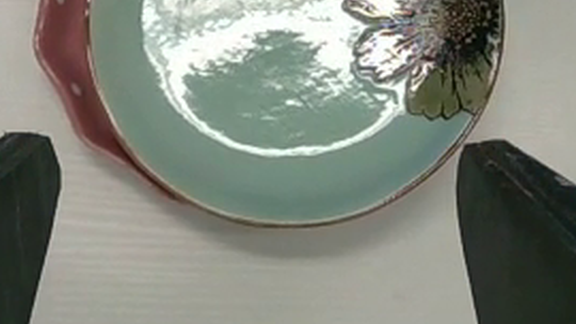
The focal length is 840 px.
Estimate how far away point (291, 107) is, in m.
0.395
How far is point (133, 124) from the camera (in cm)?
38.1
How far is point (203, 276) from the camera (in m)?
0.409
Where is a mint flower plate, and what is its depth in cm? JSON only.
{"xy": [284, 54], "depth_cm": 40.1}
